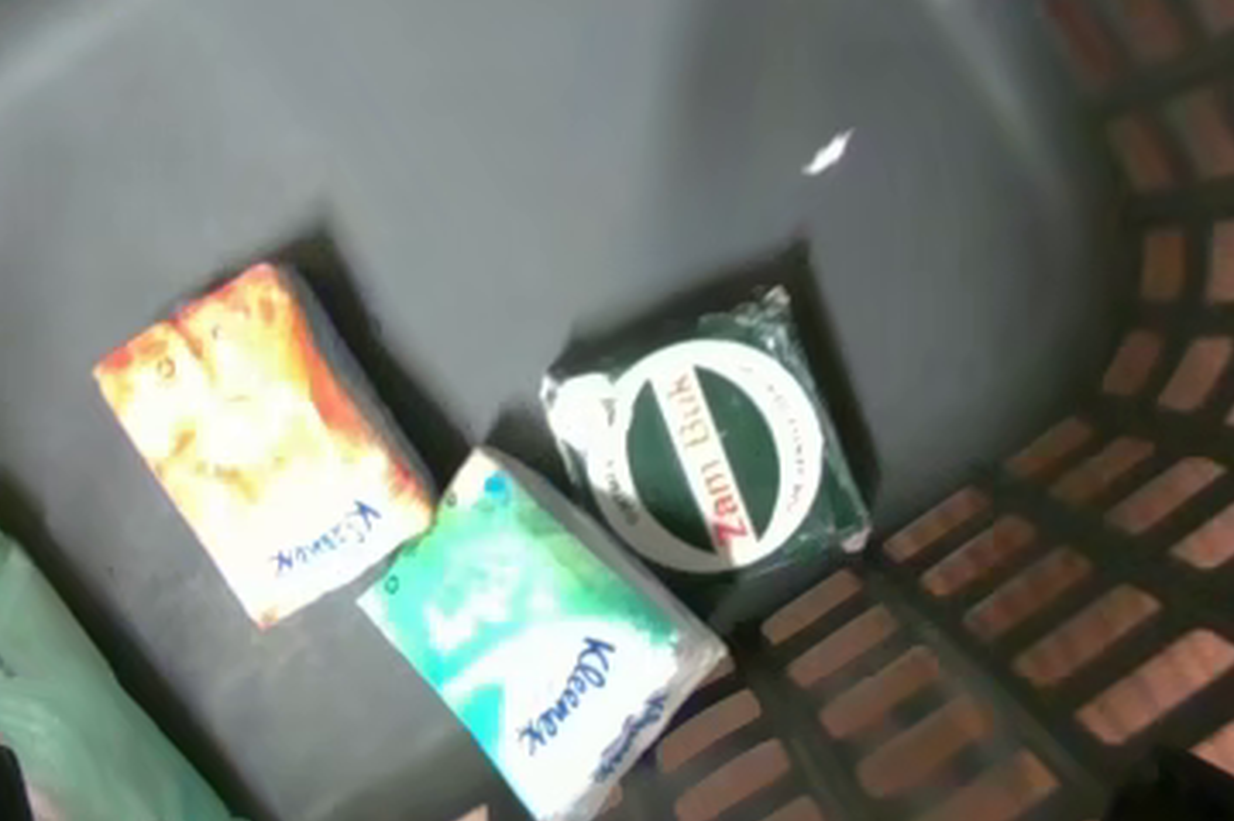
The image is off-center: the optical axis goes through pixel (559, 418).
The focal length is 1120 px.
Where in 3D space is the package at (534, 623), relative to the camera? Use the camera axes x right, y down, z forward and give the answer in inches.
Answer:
(-0.2, 1.8, 9.7)
